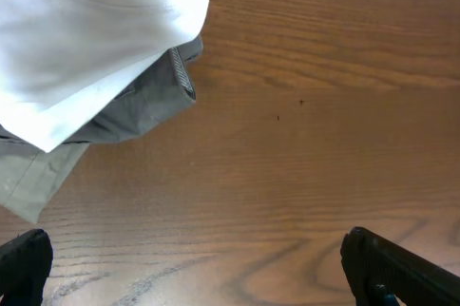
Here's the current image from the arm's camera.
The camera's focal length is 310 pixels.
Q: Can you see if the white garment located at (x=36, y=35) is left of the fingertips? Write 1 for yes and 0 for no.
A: 1
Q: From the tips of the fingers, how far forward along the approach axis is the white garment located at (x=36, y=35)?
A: around 12.1 centimeters
